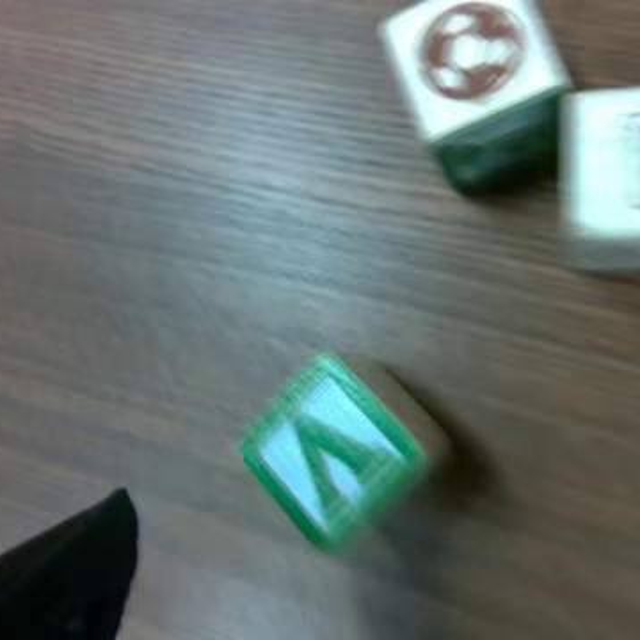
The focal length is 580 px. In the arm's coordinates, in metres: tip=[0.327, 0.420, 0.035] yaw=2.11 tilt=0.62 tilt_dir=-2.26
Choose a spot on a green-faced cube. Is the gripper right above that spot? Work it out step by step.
Green-faced cube: at (335, 443)
Spot straight below the gripper: (453, 492)
Offset right in the picture ≈ -0.019 m
Offset up in the picture ≈ 0.013 m
Picture right, in the arm's axes = (cos(yaw), sin(yaw)) = (cos(2.11), sin(2.11)) = (-0.513, 0.858)
Picture up, in the arm's axes = (-sin(yaw), cos(yaw)) = (-0.858, -0.513)
Move = offset right × picture right + offset up × picture up = -0.019 × (-0.513, 0.858) + 0.013 × (-0.858, -0.513) = (-0.001, -0.023) m
New position = tip + move = (0.327, 0.420) + (-0.001, -0.023) = (0.326, 0.397) m
Distance to move = √((-0.001)² + (-0.023)²) = 0.023 m
Lined up (within 0.02 m)? 0.023 ≥ 0.02, so no
